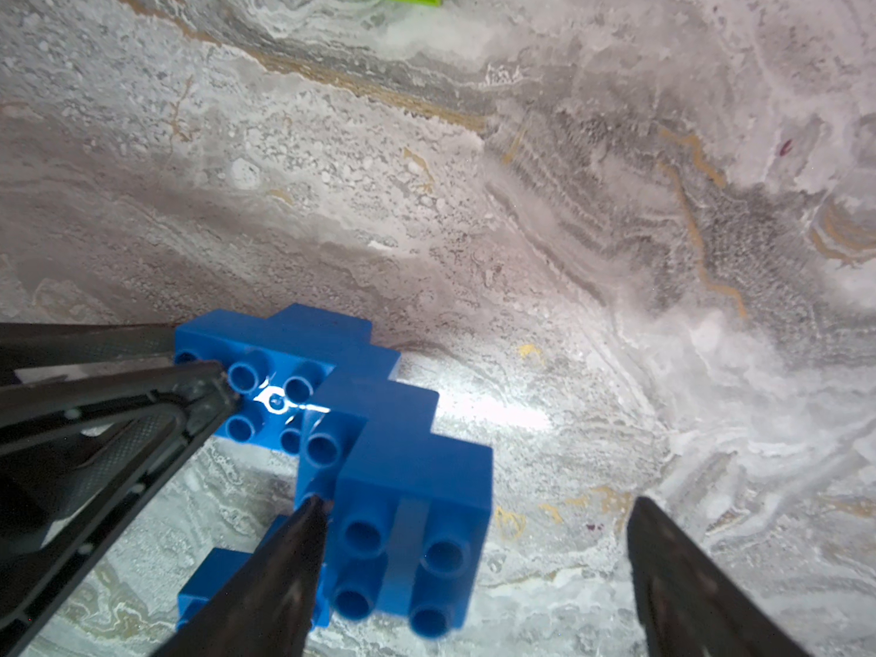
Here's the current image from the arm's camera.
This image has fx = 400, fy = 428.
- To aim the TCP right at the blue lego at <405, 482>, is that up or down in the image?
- Up.
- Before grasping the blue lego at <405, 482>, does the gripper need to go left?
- Yes.
